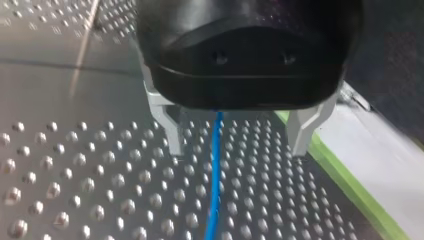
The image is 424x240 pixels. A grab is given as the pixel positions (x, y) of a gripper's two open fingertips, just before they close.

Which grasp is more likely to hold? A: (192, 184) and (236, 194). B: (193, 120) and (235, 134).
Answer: B

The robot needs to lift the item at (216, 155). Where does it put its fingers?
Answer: [[200, 146], [228, 157]]

